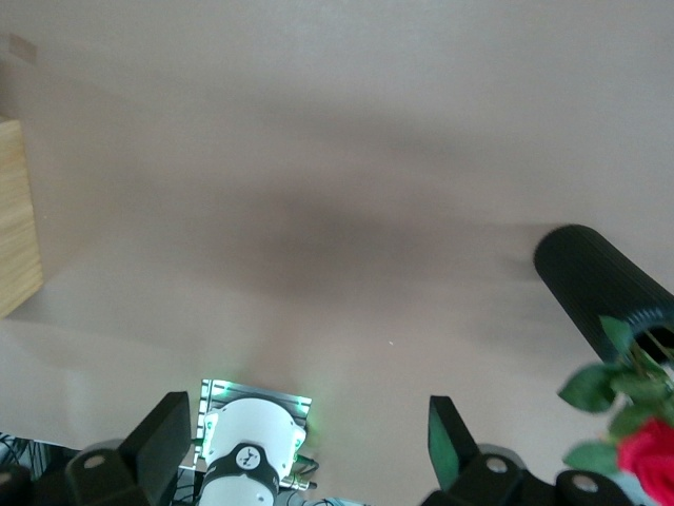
Input: I'm wondering how far the spot at pixel (167, 187) is from the red rose at (647, 449). (in metres) Return JSON.
Output: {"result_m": 0.572}
Input: depth from camera for the red rose at (647, 449)
(in metres) Return JSON.
Output: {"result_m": 0.307}
Input: depth of the spot at pixel (185, 330)
(in metres) Return JSON.
Output: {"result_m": 0.659}
Input: Find the distance between the spot at pixel (23, 46) and the camera. (in metres) Return JSON.
Output: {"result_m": 0.468}
Input: Which lies at the greater depth: the spot at pixel (177, 403) or the spot at pixel (631, 229)? Return JSON.
Output: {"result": "spot at pixel (631, 229)"}
Input: The spot at pixel (514, 65) nearer to the lens than the spot at pixel (167, 187)? Return JSON.
Output: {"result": true}
Input: Is the spot at pixel (531, 200) more than 0.9 metres from where the picture was taken? Return JSON.
Output: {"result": false}
